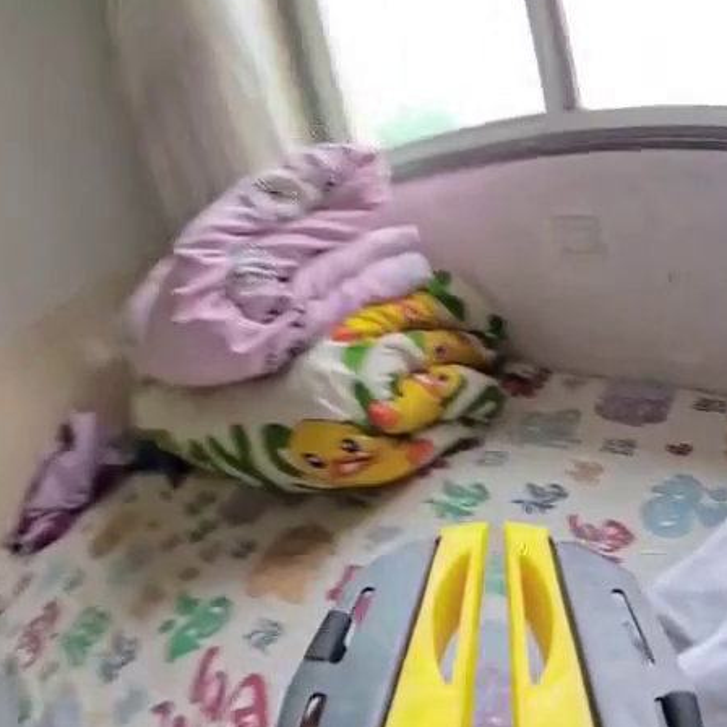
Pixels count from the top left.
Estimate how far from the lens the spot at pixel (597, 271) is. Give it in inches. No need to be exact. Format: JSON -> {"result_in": 35}
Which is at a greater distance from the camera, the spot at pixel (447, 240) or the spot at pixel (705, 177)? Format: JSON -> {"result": "spot at pixel (447, 240)"}
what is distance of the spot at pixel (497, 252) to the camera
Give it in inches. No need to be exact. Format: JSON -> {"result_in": 41}
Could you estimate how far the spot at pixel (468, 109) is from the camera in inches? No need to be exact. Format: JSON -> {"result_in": 39}
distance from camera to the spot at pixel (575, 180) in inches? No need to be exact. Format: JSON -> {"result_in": 34}
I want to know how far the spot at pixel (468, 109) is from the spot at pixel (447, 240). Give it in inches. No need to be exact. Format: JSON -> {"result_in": 13}
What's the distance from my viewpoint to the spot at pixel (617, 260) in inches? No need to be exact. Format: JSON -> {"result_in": 34}
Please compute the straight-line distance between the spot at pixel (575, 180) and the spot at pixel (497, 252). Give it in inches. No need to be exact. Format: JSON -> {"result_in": 10}
